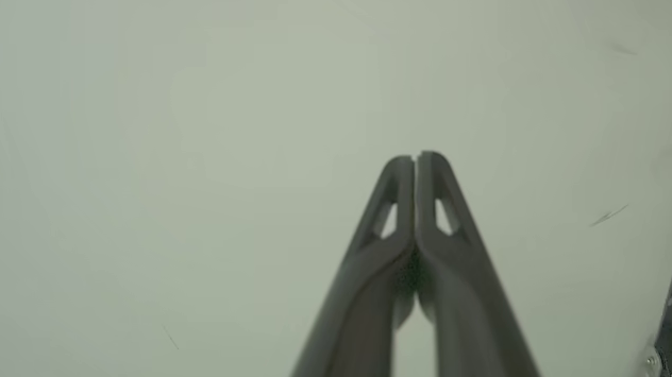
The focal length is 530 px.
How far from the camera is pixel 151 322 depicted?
2.534 ft

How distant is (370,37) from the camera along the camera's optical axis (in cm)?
55.3

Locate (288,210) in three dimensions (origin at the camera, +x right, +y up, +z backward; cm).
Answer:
(-5.7, -2.7, -67.5)

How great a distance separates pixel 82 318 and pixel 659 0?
83.1 cm

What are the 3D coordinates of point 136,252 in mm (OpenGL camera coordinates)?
(-246, -78, -692)

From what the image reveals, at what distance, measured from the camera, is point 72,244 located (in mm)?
677

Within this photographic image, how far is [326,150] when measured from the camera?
625 mm

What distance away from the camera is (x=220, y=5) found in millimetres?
527

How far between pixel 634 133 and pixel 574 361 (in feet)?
1.461

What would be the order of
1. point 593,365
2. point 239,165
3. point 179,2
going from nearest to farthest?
point 179,2 → point 239,165 → point 593,365

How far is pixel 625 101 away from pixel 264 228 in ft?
1.580

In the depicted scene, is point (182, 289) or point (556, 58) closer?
point (556, 58)

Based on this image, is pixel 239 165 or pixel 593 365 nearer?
pixel 239 165

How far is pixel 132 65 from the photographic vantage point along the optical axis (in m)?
0.557

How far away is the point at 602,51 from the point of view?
0.571 meters

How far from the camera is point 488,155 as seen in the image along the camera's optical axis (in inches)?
25.57

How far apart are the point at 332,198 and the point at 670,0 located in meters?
0.456

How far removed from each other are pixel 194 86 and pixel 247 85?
0.056 m

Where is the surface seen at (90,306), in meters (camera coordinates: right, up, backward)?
(-0.323, -0.156, -0.745)

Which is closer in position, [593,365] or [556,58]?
[556,58]

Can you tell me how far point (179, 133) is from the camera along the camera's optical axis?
0.606 meters

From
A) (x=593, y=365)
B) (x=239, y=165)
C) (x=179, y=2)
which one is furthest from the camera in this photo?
(x=593, y=365)

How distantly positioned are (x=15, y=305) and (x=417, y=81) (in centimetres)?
60.2
